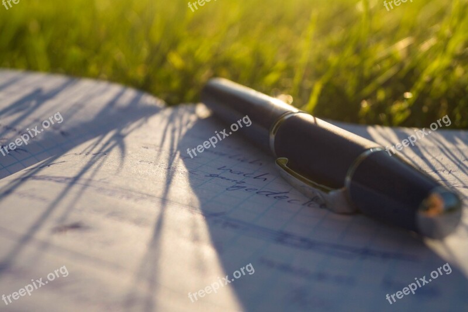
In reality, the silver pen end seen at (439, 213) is 0.4 inches wide.
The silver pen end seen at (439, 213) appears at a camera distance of 6.9 inches.
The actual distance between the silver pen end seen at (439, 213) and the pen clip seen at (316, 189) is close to 1.7 inches.
